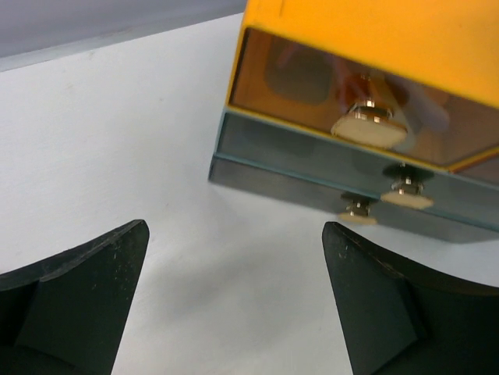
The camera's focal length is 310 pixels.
Determine whether a 70 mm forward translation of the gripper moves the fingertips beyond the point level with the pale round knob at [368, 125]. True or false?
True
To reach the box at [351, 47] in this image, which way should the pale round knob at [368, 125] go vertically?
Up
Is the box at [351, 47] to the left of the parallel jaws? True or false?
False
